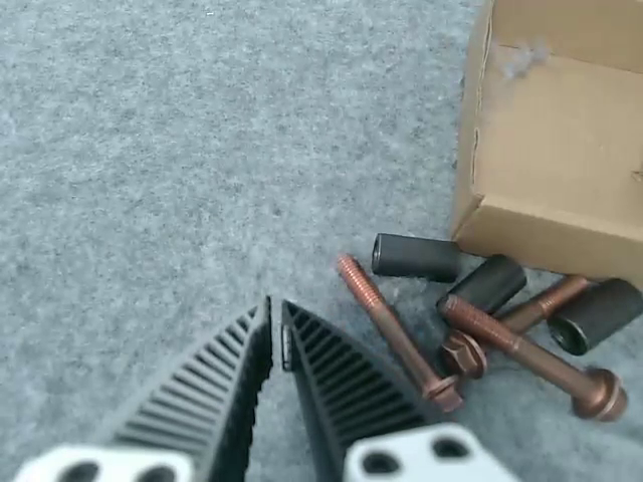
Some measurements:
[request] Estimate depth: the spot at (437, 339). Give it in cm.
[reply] 17.5 centimeters
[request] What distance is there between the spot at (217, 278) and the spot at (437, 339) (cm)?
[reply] 9.2 centimeters
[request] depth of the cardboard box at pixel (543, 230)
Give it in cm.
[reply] 16.7 centimeters
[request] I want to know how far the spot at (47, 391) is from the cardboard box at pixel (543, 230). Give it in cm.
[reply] 19.2 centimeters
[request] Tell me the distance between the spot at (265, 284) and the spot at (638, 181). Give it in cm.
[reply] 18.0 centimeters
